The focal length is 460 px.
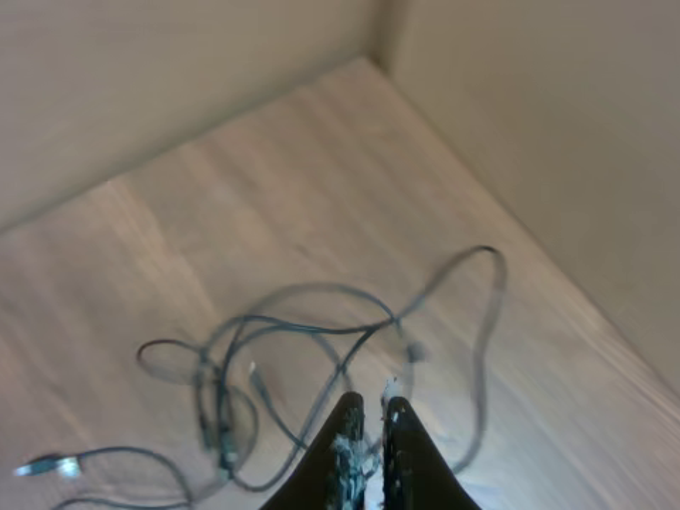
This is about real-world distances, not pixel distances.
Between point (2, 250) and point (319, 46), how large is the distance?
44.8 centimetres

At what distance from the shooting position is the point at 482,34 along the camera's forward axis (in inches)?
19.57

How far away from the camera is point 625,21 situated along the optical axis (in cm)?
36.4

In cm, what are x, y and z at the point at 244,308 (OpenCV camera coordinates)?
(-10.6, 6.0, 52.9)

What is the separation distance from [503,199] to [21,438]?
0.60 m

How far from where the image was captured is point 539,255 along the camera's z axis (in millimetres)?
592

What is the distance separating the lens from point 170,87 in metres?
0.53

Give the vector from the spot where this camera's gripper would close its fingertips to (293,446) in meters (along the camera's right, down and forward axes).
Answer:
(-0.054, 0.163, 0.382)

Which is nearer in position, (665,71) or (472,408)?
(665,71)

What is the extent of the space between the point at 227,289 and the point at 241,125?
0.751 ft

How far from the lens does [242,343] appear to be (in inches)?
20.19

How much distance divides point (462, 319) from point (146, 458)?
0.37 metres

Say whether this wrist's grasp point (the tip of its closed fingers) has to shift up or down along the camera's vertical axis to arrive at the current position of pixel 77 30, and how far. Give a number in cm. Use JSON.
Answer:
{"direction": "up", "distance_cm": 22.5}

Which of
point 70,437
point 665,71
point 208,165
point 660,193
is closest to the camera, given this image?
point 665,71

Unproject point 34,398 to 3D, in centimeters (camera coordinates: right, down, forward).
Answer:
(-29.8, 14.1, 47.6)

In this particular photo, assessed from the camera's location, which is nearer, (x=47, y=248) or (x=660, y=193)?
(x=660, y=193)

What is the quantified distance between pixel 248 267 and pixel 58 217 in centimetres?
22.0

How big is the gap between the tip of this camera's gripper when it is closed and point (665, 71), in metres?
0.42

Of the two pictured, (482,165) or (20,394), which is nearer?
(20,394)

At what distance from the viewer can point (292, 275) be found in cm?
54.9

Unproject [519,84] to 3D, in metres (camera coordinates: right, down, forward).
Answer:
(0.198, -0.189, 0.490)

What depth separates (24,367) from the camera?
1.594 feet

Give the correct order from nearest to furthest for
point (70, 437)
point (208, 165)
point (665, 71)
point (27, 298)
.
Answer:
1. point (665, 71)
2. point (70, 437)
3. point (27, 298)
4. point (208, 165)

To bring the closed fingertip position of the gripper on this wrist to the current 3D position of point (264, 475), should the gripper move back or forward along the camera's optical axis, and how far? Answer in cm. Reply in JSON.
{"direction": "forward", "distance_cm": 37.0}

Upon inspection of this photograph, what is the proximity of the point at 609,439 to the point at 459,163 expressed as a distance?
0.40 m

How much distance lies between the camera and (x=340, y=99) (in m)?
0.66

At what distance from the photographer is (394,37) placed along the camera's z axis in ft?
2.04
